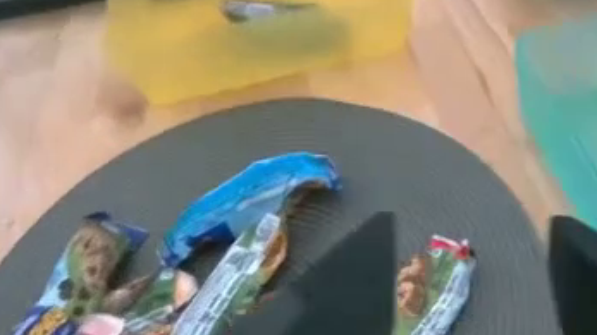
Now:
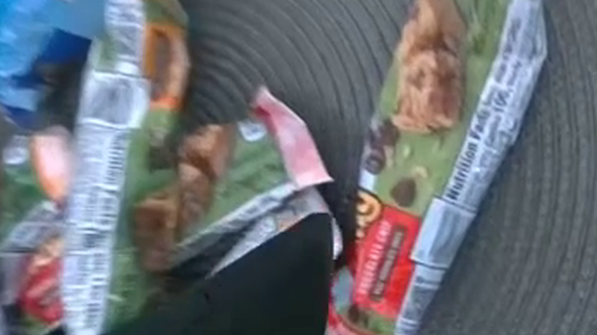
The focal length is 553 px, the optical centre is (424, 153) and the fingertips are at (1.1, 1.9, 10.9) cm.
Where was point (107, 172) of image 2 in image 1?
[228, 289]
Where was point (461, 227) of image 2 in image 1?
out of view
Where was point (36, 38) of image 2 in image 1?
[212, 223]
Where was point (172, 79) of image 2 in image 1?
[275, 260]
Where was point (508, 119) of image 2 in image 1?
[442, 323]
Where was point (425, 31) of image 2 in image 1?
[412, 273]
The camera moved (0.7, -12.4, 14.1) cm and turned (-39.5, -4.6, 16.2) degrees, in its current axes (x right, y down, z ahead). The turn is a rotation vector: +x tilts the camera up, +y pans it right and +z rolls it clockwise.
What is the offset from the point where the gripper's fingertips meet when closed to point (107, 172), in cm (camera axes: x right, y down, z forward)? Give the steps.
Match in image 1: (228, 289)
Lens distortion: small
Corrected for the turn = (228, 289) rotated by (39.5, 4.6, -16.2) degrees = (260, -58)
Shift in y = -58 - 172 = -230 px
Pixels from centre = -58 - 153 = -211 px
Depth = (focal length * move down - pixels from centre * move ahead) / shift = (553 * (-12.4) - (-211) * 14.1) / (-230) = (-6857.2 - (-2975.1)) / (-230) = -3882.1 / (-230) = 16.9 cm
Right of the camera = (x - centre x) * depth / focal length = (107 - 424) * 16.9 / 553 = -9.7 cm
Down from the camera = (y - centre y) * depth / focal length = (172 - 153) * 16.9 / 553 = 0.6 cm
From the fingertips = (right, down, depth) - fingertips = (-9.7, 0.6, 16.9) - (1.1, 1.9, 10.9) = (-10.8, -1.3, 6.0) cm
Between the fingers? no
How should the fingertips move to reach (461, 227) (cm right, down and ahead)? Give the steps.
Match in image 1: out of view, so can't triangulate
Estimated depth ≈ 16.7 cm
Right of the camera = (x - centre x) * depth / focal length = (461 - 424) * 16.7 / 553 = 1.1 cm
Down from the camera = (y - centre y) * depth / focal length = (227 - 153) * 16.7 / 553 = 2.2 cm
From the fingertips = (right, down, depth) - fingertips = (1.1, 2.2, 16.7) - (1.1, 1.9, 10.9) = (0.0, 0.3, 5.8) cm
Between the fingers? no
